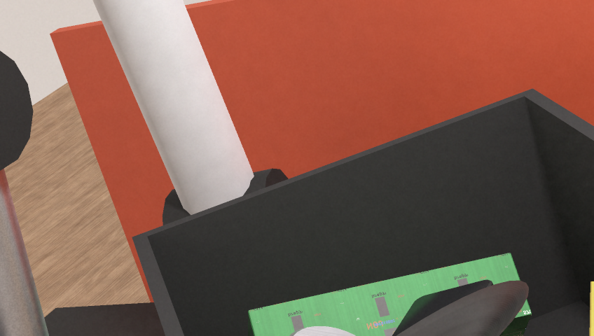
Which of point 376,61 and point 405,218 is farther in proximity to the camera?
point 376,61

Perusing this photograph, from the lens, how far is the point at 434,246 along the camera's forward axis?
1.498m

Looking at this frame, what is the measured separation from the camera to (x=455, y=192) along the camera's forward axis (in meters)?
1.489

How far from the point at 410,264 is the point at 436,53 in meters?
0.359

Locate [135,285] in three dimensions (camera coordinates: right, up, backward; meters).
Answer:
(-0.475, -0.345, -4.664)

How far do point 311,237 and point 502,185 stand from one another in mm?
189

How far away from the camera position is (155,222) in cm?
209.0

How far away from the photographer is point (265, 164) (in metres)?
1.960

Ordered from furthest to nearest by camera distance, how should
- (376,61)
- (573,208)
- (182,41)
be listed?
(376,61)
(182,41)
(573,208)

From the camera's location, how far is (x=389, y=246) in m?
1.489

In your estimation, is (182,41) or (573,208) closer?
(573,208)

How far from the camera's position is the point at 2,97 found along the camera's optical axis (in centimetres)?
84.2

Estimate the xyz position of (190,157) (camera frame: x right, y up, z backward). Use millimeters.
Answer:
(-106, 10, -1589)

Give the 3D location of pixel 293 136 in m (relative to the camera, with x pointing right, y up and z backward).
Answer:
(-0.005, 0.039, -1.921)

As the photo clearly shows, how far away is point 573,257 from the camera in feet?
4.972

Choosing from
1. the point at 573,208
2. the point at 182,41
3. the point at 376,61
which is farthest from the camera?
the point at 376,61

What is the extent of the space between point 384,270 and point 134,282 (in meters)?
3.251

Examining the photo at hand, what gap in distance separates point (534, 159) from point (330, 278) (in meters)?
0.223

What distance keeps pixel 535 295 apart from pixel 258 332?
348 mm

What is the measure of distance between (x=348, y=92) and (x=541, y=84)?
24.2cm

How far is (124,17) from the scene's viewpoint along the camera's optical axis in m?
1.520

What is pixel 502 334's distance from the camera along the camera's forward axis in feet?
4.419

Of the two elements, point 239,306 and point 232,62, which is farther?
point 232,62
